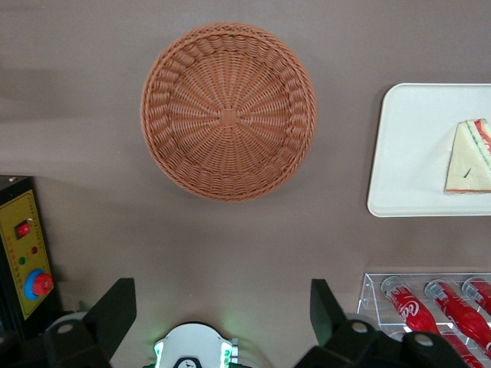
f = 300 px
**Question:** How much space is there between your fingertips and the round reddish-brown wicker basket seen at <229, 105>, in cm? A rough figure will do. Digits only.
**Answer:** 42

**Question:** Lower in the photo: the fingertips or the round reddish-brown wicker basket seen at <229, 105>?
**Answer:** the fingertips

